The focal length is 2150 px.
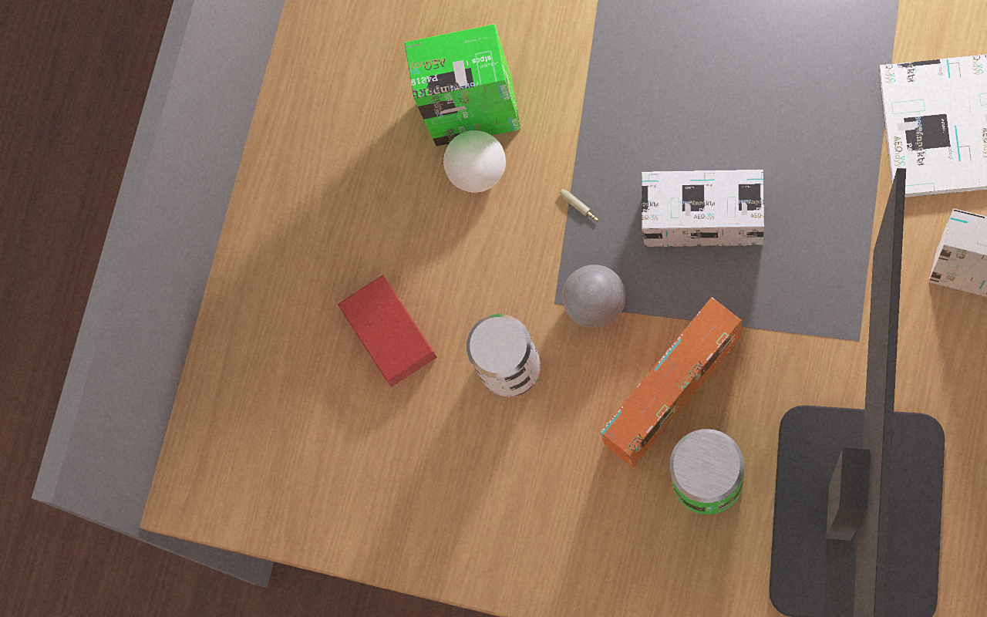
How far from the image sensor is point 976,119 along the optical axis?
2.28 meters

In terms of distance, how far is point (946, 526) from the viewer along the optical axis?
7.261ft

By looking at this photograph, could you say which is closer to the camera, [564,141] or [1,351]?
[564,141]

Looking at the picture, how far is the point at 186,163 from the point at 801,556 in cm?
74.6

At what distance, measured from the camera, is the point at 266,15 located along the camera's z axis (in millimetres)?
2352

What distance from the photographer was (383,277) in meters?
2.30

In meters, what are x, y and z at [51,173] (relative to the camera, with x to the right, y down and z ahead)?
(-0.639, -0.195, 3.110)

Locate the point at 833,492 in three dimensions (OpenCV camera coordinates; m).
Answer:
(0.330, 0.178, 2.090)

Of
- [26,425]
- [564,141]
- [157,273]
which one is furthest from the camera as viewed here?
[26,425]

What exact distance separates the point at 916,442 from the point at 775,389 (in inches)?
6.11

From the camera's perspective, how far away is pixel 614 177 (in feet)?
7.63

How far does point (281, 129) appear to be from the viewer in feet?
7.80

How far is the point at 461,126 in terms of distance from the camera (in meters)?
2.30

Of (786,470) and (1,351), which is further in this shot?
(1,351)

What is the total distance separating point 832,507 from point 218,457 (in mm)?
660

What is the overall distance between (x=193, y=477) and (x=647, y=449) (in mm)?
486

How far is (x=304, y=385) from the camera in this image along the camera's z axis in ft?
7.60
